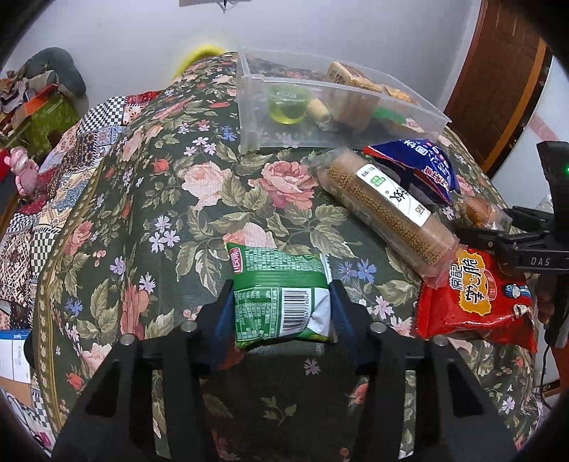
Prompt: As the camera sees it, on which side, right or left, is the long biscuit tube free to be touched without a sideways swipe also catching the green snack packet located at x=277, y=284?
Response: Right

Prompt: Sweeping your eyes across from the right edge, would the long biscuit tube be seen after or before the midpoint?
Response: Before

